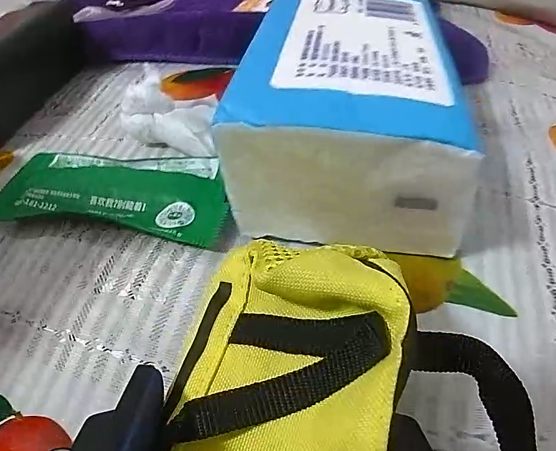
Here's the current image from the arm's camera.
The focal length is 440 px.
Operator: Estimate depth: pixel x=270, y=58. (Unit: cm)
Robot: 16.3 cm.
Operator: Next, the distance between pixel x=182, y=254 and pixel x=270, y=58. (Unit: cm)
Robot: 8.4 cm.
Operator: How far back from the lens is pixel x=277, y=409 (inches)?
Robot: 3.8 in.
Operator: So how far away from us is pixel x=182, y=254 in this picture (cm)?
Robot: 17.1 cm.
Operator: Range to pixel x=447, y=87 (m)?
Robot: 0.145 m.
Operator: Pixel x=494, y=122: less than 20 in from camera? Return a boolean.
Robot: True
